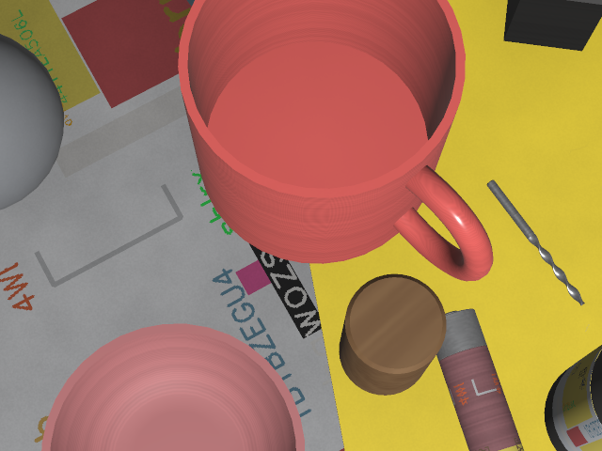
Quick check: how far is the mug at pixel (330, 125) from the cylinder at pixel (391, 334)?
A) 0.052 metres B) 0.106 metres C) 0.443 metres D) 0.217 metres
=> B
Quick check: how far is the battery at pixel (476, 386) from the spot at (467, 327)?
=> 0.021 metres
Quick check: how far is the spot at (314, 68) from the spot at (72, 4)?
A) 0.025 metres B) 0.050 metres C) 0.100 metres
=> C
